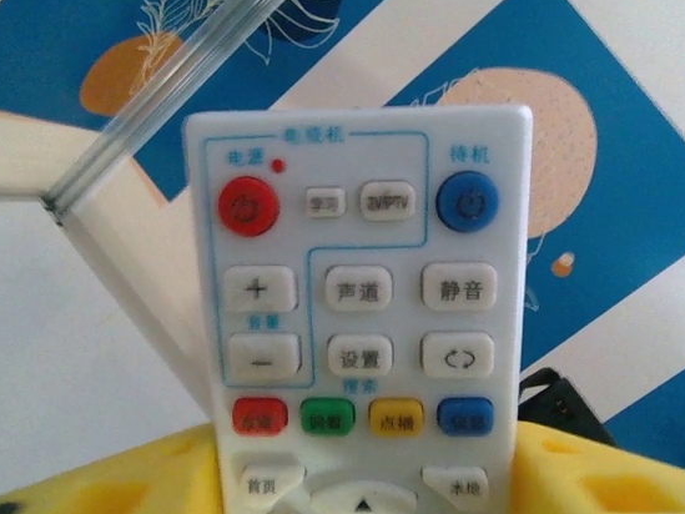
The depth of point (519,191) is 0.068 metres.
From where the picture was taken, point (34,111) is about 0.625 metres away.
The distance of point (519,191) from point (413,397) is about 0.034 metres.
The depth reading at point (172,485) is 0.068 metres.
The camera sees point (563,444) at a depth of 0.078 metres.
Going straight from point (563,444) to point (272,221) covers 0.059 metres.
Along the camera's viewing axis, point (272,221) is 0.070 metres out.
